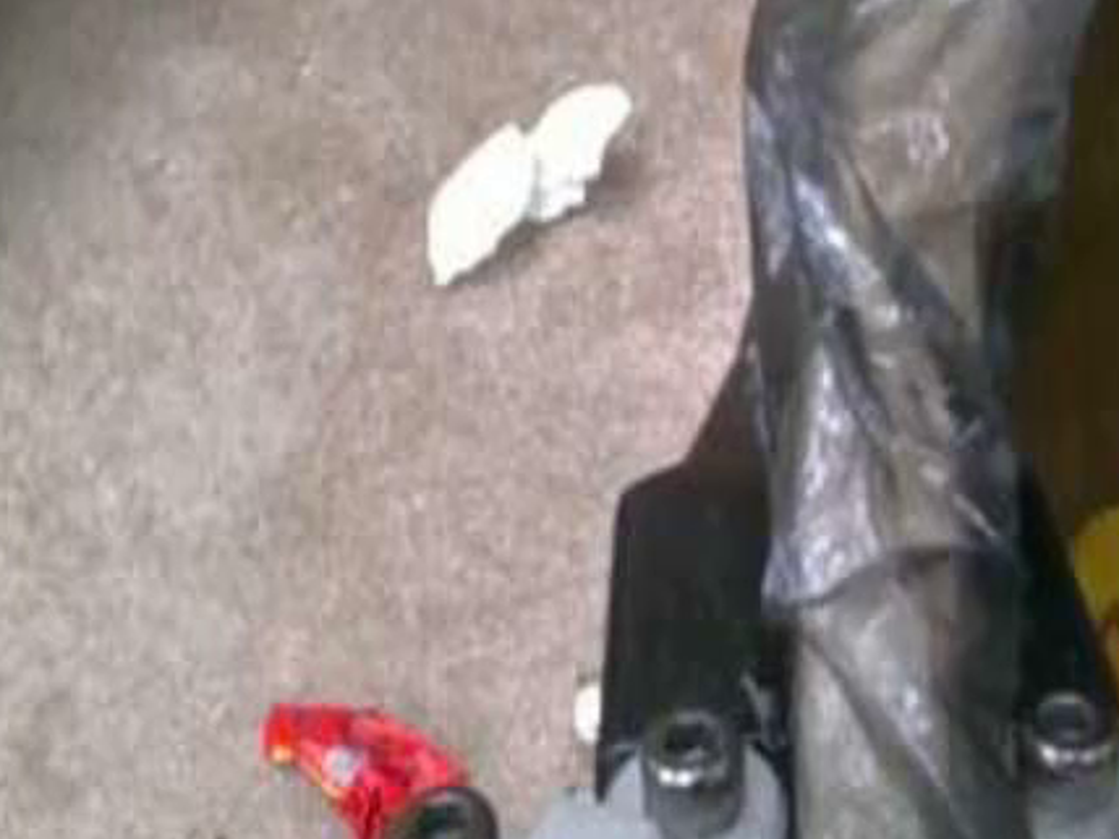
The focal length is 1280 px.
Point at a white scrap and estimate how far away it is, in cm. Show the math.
Location: (518, 176)
Opposite edges: (426, 234), (626, 119)
Apparent span = √((626 - 426)² + (234 - 119)²) = 231 px
True span ≈ 10.9 cm
Distance from the camera = focal length · true span / apparent span = 1280 · 10.9 / 231 = 60.4 cm
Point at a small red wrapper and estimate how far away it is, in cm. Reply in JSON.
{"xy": [372, 764], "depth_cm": 51.1}
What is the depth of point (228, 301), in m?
0.648
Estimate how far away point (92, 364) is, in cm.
63.0
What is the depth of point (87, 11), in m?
0.759
